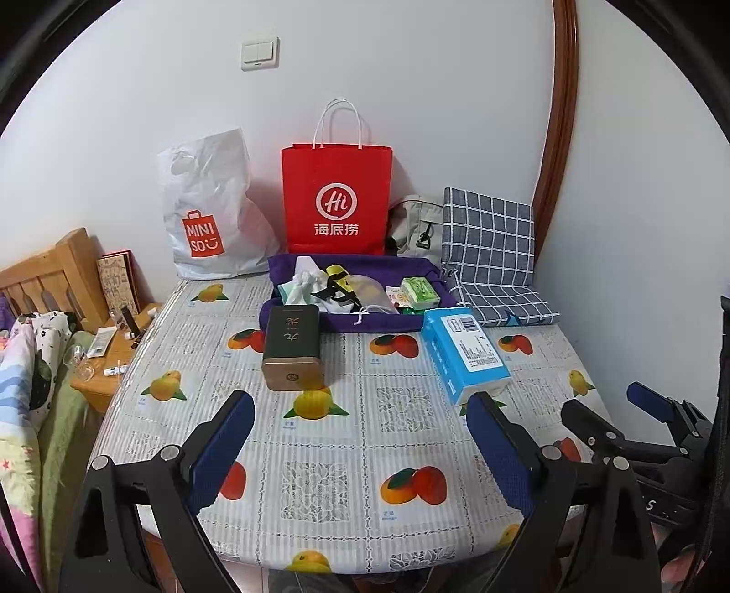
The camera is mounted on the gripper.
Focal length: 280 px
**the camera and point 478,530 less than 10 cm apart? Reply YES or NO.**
NO

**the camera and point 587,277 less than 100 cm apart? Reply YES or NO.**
YES

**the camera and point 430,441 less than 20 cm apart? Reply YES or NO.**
NO

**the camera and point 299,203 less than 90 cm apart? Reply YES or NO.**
YES

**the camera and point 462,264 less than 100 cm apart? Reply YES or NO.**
YES

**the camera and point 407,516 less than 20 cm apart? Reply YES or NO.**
NO

